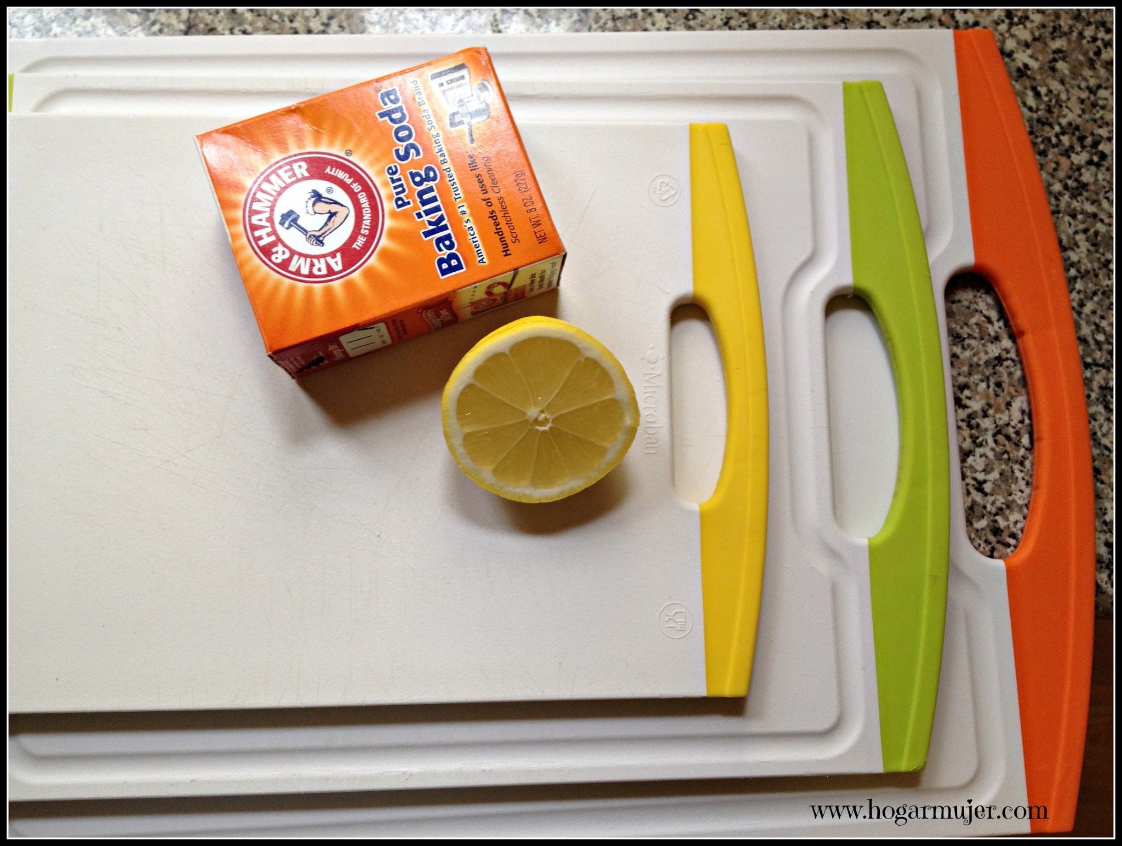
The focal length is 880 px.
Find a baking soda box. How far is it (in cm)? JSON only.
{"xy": [382, 212], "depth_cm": 25.8}
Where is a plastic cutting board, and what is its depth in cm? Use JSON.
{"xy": [944, 229], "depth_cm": 30.4}
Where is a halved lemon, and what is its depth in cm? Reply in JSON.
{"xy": [539, 411], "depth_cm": 26.3}
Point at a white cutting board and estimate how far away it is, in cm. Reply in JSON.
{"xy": [568, 732], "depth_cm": 28.4}
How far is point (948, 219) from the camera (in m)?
0.304
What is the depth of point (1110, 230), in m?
0.315
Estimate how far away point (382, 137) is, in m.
0.264
